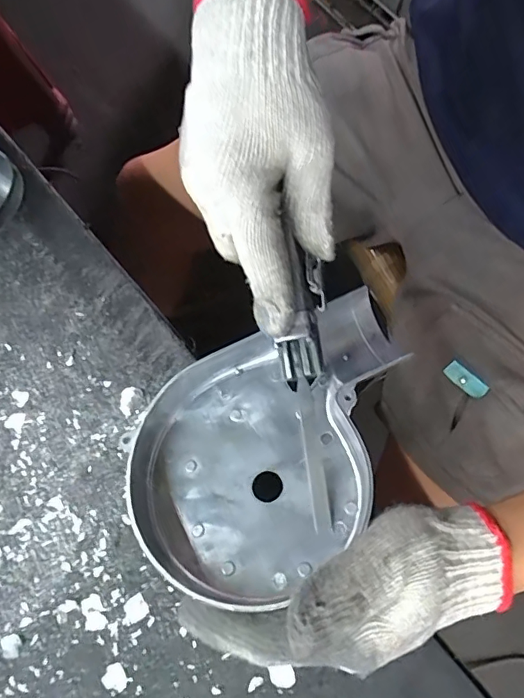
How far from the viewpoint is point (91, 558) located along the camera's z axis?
0.322 meters

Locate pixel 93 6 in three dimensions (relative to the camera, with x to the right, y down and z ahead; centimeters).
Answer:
(-32.2, -65.6, 94.3)

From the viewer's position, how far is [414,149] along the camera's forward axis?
45.1 cm

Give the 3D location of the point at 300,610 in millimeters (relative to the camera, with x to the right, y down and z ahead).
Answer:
(17, 114, 214)

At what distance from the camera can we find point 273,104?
25.7 centimetres

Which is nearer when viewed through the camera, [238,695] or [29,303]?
[238,695]

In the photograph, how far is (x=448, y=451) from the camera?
17.98 inches

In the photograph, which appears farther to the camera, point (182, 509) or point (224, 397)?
point (224, 397)

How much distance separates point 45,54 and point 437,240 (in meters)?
0.882

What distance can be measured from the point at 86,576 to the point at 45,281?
204 millimetres

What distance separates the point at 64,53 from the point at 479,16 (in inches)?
34.25

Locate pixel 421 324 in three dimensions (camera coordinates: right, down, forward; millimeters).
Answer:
(165, -26, 510)

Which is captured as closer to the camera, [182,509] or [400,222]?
[182,509]

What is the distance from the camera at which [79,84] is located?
3.311 ft

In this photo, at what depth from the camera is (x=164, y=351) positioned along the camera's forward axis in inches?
13.65

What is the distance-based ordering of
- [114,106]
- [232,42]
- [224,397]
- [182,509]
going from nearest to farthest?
[232,42], [182,509], [224,397], [114,106]

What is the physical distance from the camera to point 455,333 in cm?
46.9

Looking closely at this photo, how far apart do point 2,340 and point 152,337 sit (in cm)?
10.6

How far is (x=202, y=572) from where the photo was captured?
0.281m

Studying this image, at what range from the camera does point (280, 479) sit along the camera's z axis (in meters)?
0.304

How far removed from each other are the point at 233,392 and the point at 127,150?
907 mm

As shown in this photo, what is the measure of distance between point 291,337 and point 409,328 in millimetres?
273

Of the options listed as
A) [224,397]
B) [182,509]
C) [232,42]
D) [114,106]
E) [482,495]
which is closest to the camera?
[232,42]
